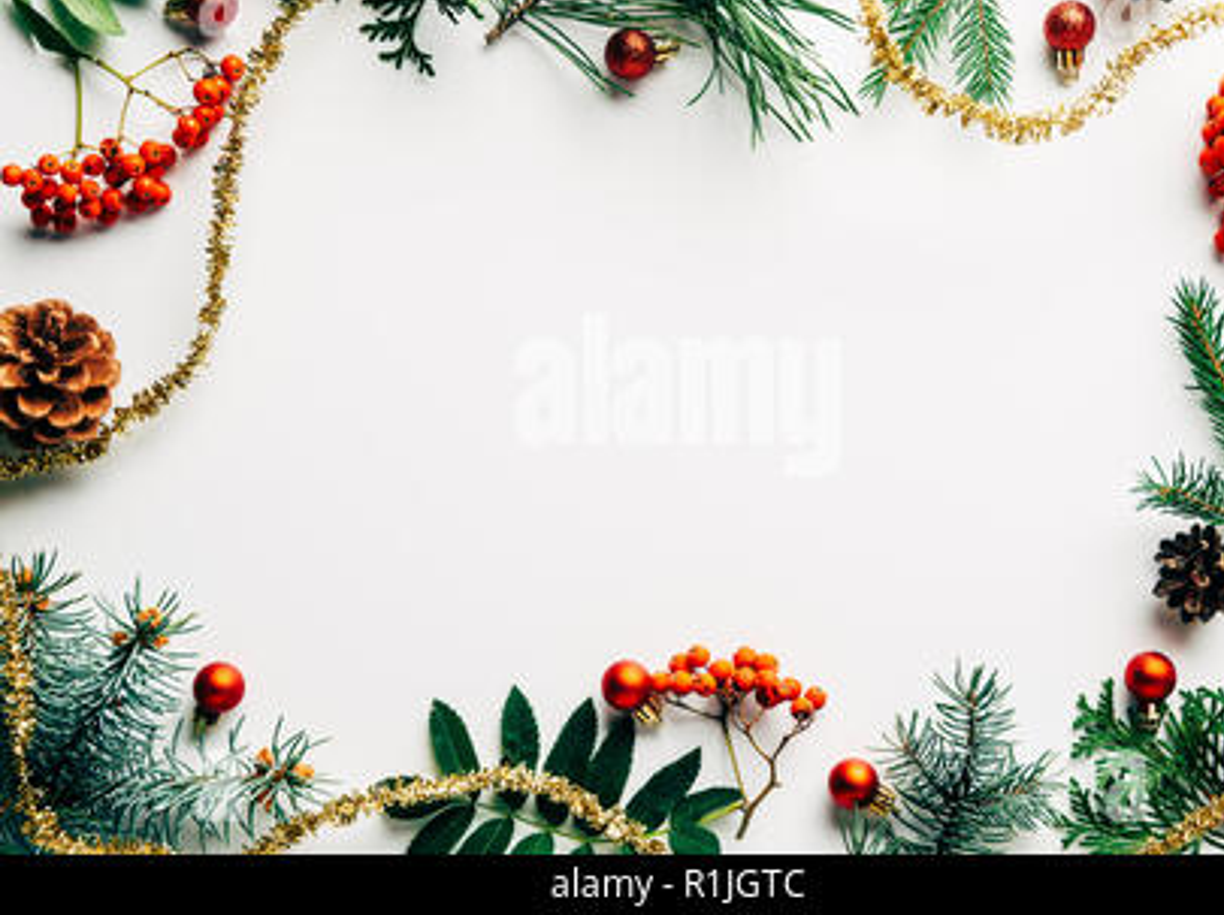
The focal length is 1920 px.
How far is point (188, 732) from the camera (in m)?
0.846
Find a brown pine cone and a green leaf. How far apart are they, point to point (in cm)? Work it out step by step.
Brown pine cone: pixel (1201, 575), depth ~ 88.3 cm
Green leaf: pixel (572, 756), depth ~ 85.7 cm
Gap across the image ~ 29.9 cm
Depth gap = 88.3 - 85.7 = 2.6 cm
Total distance = sqrt(gap across the image**2 + depth gap**2) = sqrt(29.9**2 + 2.6**2) = 30.0 cm
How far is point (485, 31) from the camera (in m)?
0.891
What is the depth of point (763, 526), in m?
0.885
